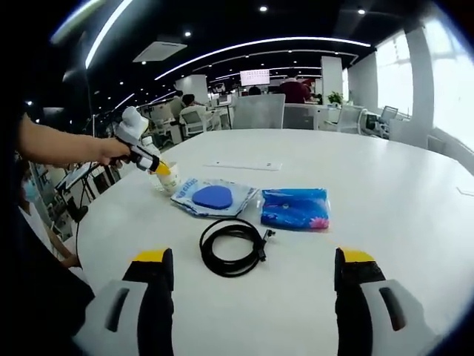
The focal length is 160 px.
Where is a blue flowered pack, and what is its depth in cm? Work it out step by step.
Position in the image: (295, 207)
Opposite edges: (295, 188), (295, 230)
Size in pixels = 230 - 188 = 42 px
Actual size ≈ 8.1 cm
Distance = focal length × actual size / size in pixels = 160 × 8.1 / 42 = 30.9 cm
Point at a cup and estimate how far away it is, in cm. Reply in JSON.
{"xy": [169, 180], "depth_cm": 42.3}
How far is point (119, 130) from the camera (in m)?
0.256
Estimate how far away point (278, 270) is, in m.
0.216
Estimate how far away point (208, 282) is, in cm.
20.5
